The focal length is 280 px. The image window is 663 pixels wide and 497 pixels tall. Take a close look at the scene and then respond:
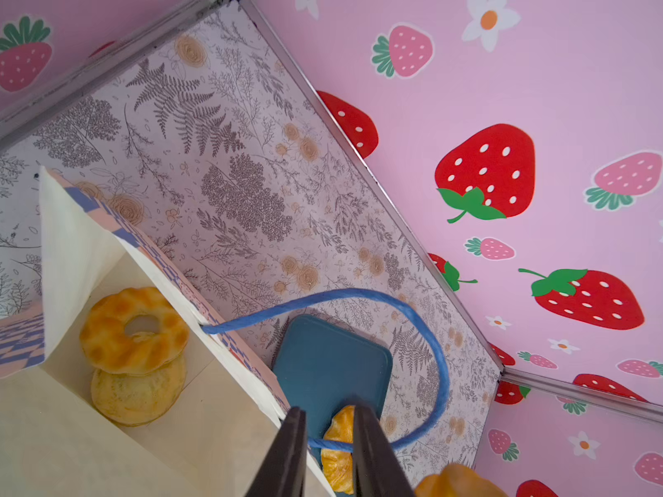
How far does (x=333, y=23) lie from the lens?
43.8 cm

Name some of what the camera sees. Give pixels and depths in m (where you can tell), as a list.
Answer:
- round bun (136, 398): 0.294 m
- twisted ring (133, 332)
- blue cord handle (375, 297)

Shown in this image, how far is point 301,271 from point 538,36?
420 millimetres

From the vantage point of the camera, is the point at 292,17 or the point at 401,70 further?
the point at 292,17

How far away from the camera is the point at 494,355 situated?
82.0 centimetres

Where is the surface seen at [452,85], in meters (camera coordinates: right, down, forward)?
(0.173, -0.217, 0.404)

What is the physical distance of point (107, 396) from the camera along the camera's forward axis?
286 mm

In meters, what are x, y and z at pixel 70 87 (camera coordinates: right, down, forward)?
(-0.313, -0.181, 0.343)

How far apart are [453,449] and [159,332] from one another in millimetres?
716

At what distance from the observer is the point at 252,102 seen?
45.5 centimetres

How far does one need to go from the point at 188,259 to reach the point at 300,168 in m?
0.229

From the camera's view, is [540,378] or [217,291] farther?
[540,378]

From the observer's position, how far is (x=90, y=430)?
25.0 centimetres

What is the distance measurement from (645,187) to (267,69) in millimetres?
565

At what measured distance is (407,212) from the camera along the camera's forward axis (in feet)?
2.062

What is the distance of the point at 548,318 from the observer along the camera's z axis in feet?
2.033

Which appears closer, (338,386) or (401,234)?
(338,386)

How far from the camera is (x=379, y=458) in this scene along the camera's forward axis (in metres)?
0.066
